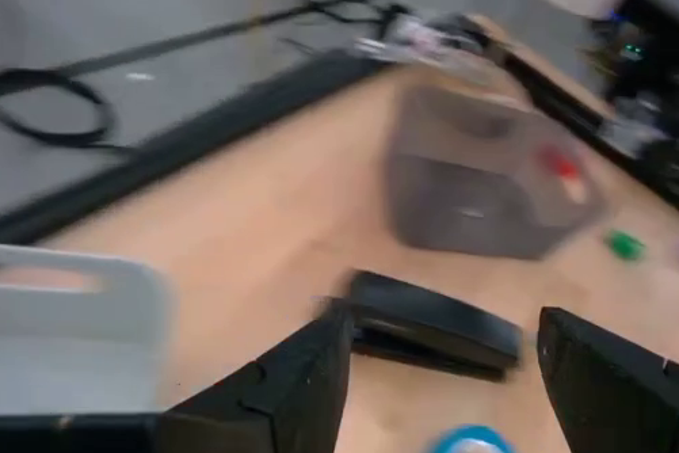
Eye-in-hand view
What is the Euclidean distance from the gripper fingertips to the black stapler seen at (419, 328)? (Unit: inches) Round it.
7
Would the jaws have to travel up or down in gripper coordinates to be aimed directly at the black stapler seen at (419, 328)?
down
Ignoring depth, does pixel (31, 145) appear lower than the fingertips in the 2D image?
no
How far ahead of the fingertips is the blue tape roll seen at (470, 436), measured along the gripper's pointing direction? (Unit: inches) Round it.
5
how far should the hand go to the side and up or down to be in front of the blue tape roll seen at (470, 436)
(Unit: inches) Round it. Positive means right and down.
(1, 6)
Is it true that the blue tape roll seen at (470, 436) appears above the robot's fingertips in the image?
no
